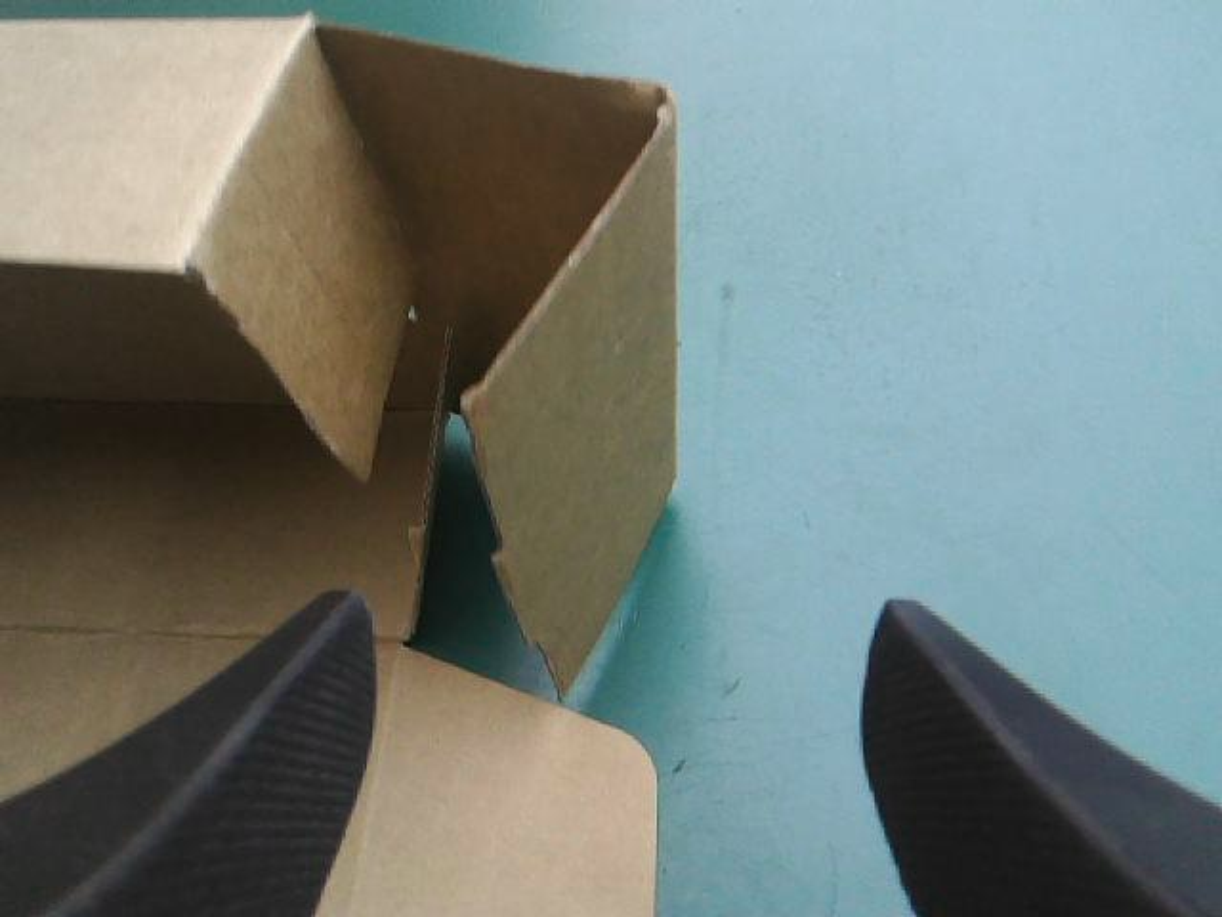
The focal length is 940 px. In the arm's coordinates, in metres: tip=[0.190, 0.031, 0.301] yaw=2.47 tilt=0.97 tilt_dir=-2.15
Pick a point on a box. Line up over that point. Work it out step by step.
Box: pixel (375, 190)
Where the gripper would land: (686, 907)
Error right in the image ≈ -0.091 m
Error up in the image ≈ 0.190 m
Image right, in the arm's axes = (cos(yaw), sin(yaw)) = (cos(2.47), sin(2.47)) = (-0.783, 0.622)
Image up, in the arm's axes = (-sin(yaw), cos(yaw)) = (-0.622, -0.783)
Move = error right × image right + error up × image up = -0.091 × (-0.783, 0.622) + 0.190 × (-0.622, -0.783) = (-0.047, -0.205) m
Goal = tip + move = (0.190, 0.031) + (-0.047, -0.205) = (0.143, -0.174) m
Length of the move = √((-0.047)² + (-0.205)²) = 0.210 m
Lined up before moving (within 0.02 m)? 0.210 ≥ 0.02, so no
